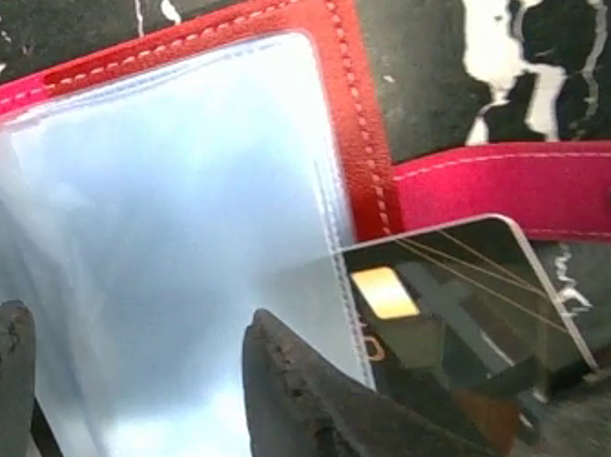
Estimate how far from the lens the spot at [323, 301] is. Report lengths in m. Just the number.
0.160
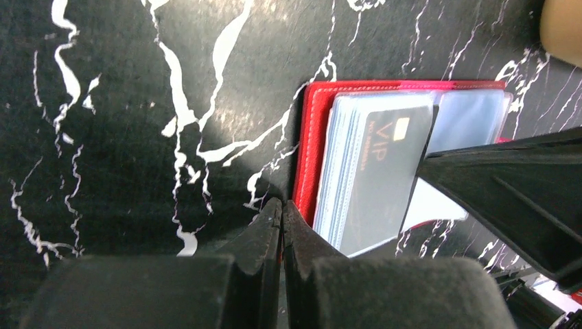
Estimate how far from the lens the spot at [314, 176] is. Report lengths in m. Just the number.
0.147
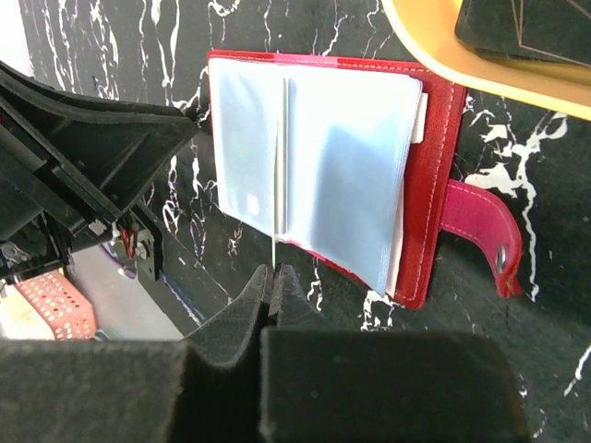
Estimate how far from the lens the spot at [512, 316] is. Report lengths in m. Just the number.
0.156
